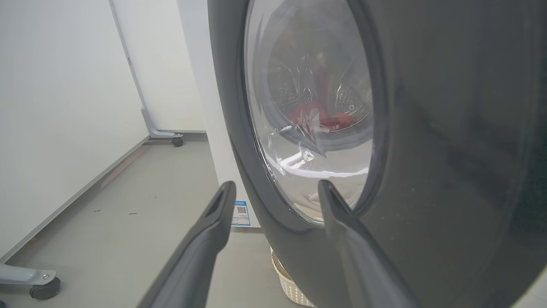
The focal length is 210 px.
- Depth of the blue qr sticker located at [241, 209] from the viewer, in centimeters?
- 57.9 cm
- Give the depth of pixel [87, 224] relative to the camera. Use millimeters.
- 681 mm
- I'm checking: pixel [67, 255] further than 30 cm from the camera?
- yes
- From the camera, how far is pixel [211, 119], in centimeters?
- 45.2 cm
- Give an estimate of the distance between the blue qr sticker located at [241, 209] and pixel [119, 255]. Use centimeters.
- 36.9 cm
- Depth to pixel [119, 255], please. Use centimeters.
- 57.5 cm
